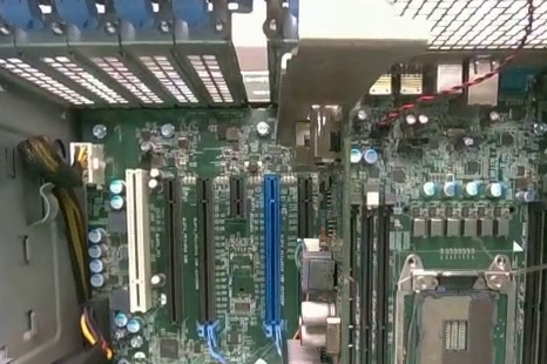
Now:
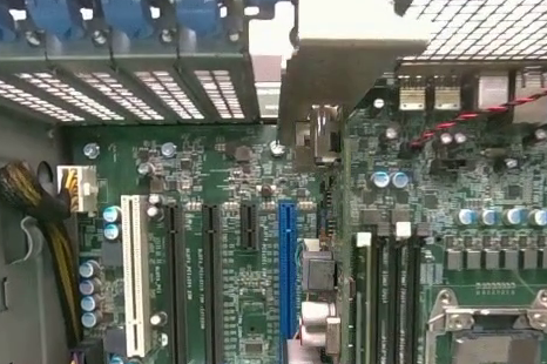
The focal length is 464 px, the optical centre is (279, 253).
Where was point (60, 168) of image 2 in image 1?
[72, 145]
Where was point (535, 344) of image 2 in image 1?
[492, 303]
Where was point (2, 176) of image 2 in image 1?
[26, 147]
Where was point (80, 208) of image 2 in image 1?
[90, 180]
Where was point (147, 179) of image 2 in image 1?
[148, 156]
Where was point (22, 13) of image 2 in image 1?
[48, 8]
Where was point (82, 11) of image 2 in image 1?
[97, 6]
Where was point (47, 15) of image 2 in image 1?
[70, 9]
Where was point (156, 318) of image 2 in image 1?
[156, 279]
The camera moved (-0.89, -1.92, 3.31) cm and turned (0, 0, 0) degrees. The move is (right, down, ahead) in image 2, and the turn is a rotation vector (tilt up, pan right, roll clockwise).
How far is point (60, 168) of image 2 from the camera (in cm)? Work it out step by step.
Same point in image 1: (72, 145)
Lens distortion: small
Without the rotation = (72, 145) rotated by (0, 0, 0) degrees = (72, 145)
Shift in y = 145 - 168 = -23 px
Pixels from centre = 145 - 253 = -108 px
Depth = (focal length * move down - pixels from centre * move ahead) / shift = (464 * (-1.92) - (-108) * 3.31) / (-23) = (-890.88 - (-357.48)) / (-23) = -533.4 / (-23) = 23.2 cm
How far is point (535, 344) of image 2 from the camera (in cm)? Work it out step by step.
Same point in image 1: (492, 303)
Lens distortion: small
Without the rotation = (492, 303) rotated by (0, 0, 0) degrees = (492, 303)
Shift in x = 492 - 535 = -43 px
Pixels from centre = 492 - 279 = 213 px
Depth = (focal length * move right - pixels from centre * move ahead) / shift = (464 * (-0.89) - 213 * 3.31) / (-43) = (-412.96 - 705.03) / (-43) = -1117.99 / (-43) = 26.0 cm
